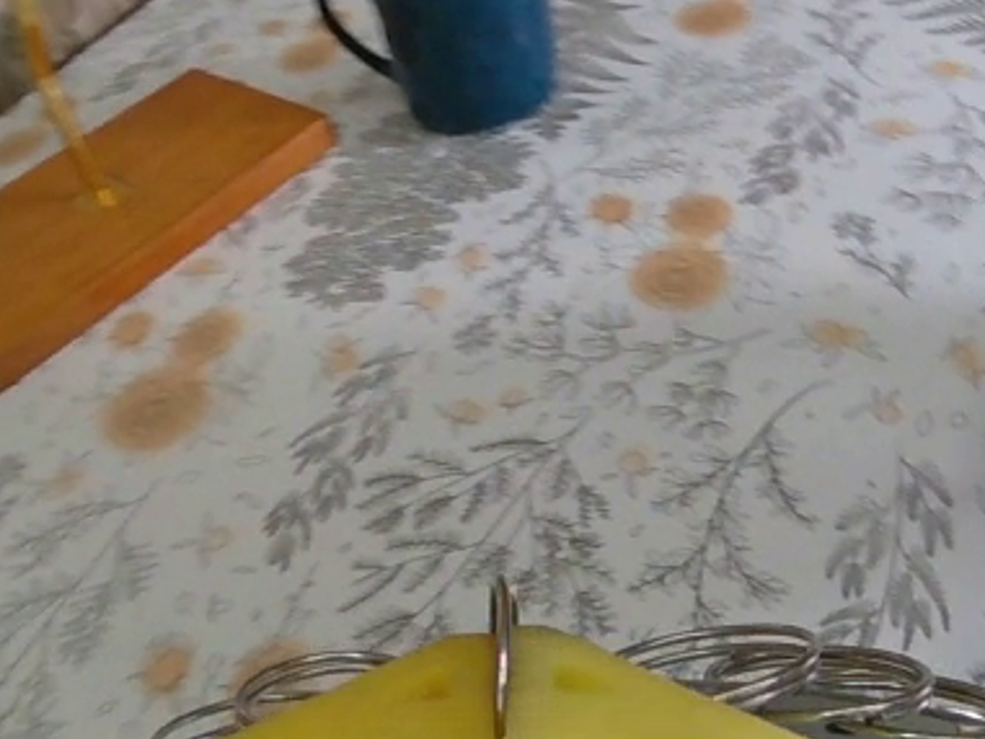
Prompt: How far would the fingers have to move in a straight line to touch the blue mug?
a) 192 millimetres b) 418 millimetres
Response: b)

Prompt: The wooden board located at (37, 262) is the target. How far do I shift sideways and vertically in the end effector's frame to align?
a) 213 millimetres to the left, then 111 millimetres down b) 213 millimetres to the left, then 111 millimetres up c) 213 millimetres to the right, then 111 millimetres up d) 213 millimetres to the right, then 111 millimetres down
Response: a)

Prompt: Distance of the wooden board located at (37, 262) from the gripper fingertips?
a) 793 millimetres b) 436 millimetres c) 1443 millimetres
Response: b)

